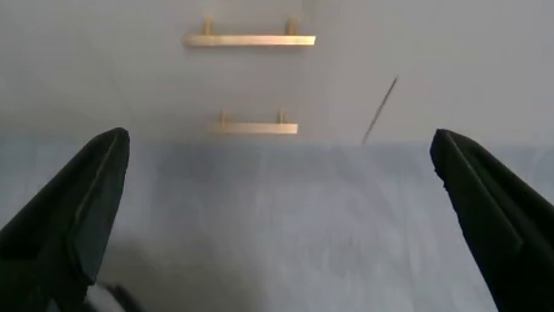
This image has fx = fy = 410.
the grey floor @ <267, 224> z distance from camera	33.4 inches.
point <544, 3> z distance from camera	18.1 inches.
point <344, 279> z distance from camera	33.0 inches.
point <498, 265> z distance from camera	3.7 inches.
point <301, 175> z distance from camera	34.0 inches.
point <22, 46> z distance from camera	19.5 inches.
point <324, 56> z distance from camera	21.3 inches.
